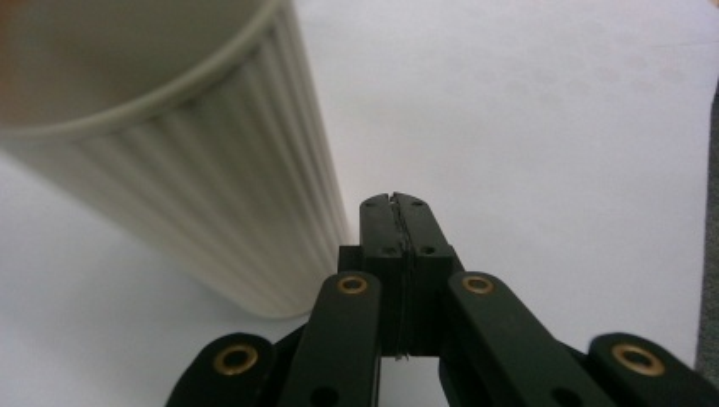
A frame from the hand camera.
depth at the spot at (39, 362): 14.4cm.
depth at the spot at (626, 277): 13.9cm.
depth at the spot at (496, 185): 16.3cm.
depth at the spot at (134, 245): 16.5cm.
depth at the spot at (624, 39): 19.6cm.
depth at the spot at (160, 323): 14.8cm.
the spot at (626, 277) / the spot at (134, 245) distance: 20.5cm.
the spot at (36, 307) depth (from camera): 15.5cm.
